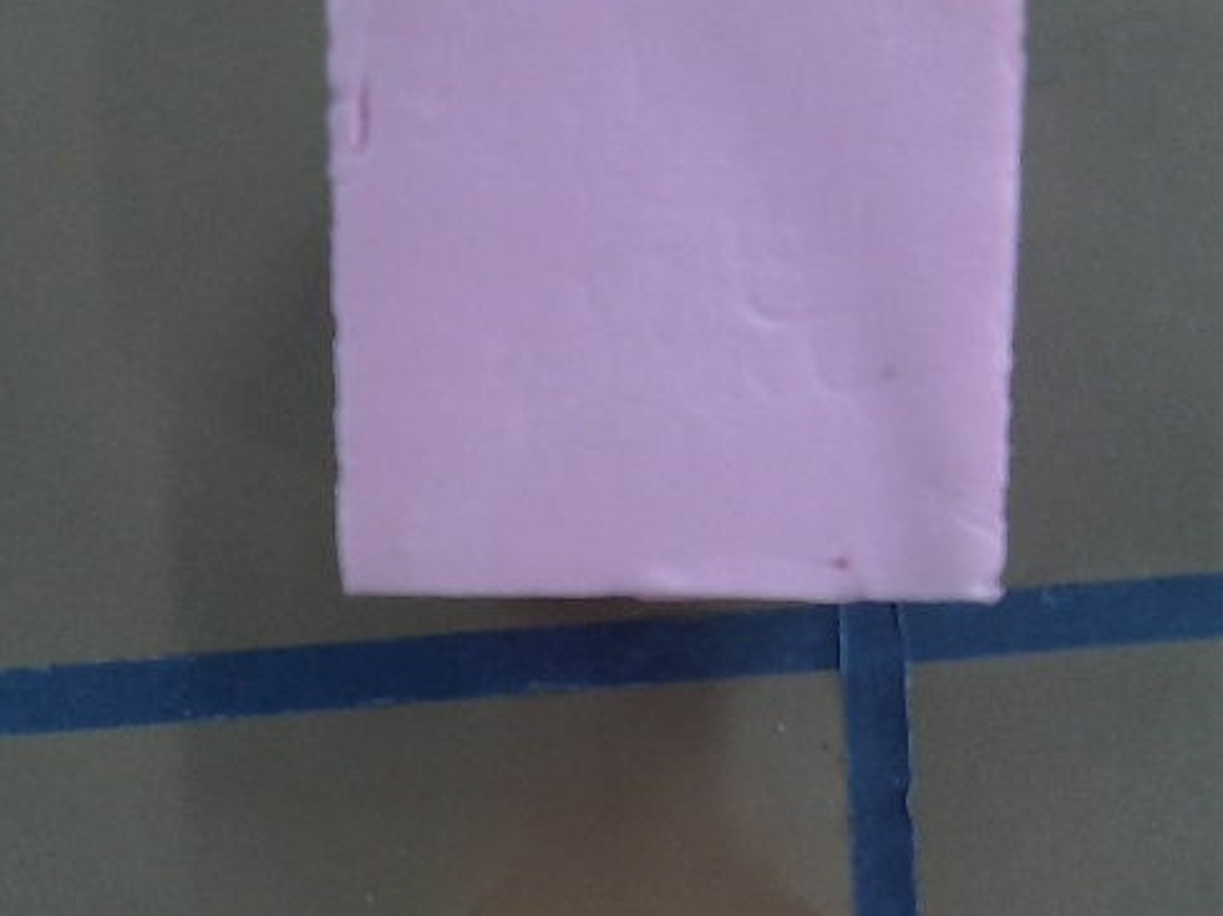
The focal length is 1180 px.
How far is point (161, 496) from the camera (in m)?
0.163
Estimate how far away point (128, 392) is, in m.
0.161
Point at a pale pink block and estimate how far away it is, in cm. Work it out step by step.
Position in the image: (676, 201)
Opposite edges: (336, 272), (1013, 272)
Apparent size = 1013 − 336 = 677 px
Actual size ≈ 6.1 cm
Distance from the camera = focal length × actual size ÷ apparent size = 1180 × 6.1 ÷ 677 = 10.6 cm
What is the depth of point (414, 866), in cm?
17.0
